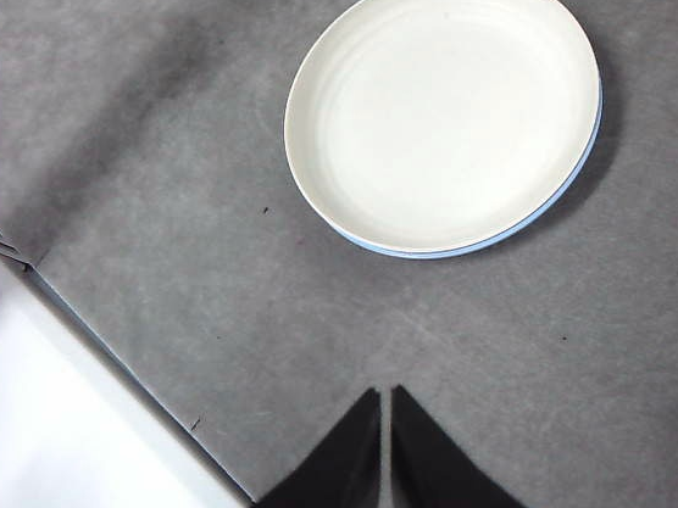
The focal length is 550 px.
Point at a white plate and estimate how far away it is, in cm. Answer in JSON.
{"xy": [443, 112], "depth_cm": 37.8}
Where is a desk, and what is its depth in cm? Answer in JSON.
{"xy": [593, 384], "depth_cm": 29.8}
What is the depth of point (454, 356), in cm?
32.8
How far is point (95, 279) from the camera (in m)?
0.439
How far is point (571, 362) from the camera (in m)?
0.305
